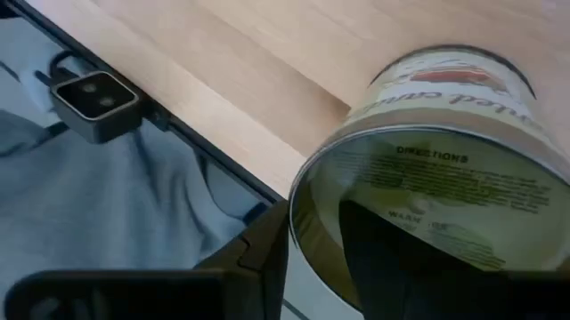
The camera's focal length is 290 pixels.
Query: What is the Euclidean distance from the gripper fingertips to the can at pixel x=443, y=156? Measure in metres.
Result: Measured from the fingertips, the can at pixel x=443, y=156 is 0.048 metres away.
